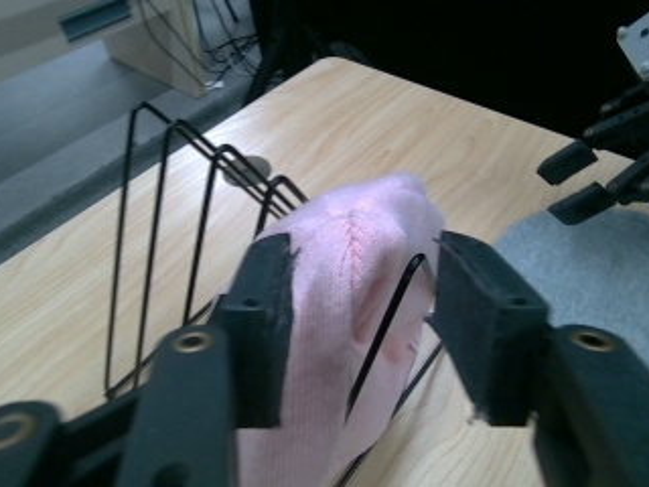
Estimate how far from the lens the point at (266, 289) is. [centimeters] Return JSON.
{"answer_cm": 7.8}

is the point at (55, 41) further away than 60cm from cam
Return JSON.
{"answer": true}

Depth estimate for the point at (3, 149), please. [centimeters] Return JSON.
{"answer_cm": 140.9}

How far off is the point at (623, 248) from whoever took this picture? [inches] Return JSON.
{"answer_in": 14.5}

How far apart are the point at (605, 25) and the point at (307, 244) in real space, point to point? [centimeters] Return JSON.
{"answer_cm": 117.5}

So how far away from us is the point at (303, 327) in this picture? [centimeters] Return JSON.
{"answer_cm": 11.9}

